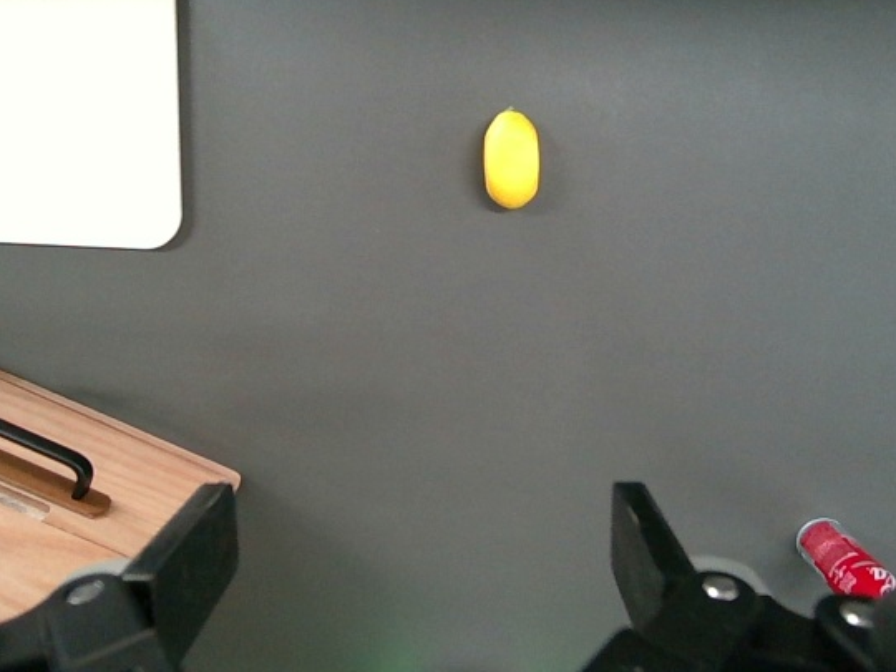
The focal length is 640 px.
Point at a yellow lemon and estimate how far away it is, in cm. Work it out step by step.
Position in the image: (511, 158)
Opposite edges: (511, 108), (511, 209)
Apparent size = 209 − 108 = 101 px
Actual size ≈ 8.7 cm
Distance from the camera = focal length × actual size ÷ apparent size = 640 × 8.7 ÷ 101 = 55.1 cm
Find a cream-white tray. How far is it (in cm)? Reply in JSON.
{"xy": [37, 93], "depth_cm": 57.0}
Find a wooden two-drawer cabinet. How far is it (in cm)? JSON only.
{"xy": [19, 491], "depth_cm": 47.7}
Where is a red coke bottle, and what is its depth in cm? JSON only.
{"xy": [837, 556], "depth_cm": 60.3}
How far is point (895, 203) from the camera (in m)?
0.603
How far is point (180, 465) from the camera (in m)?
0.604
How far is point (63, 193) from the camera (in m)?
0.585
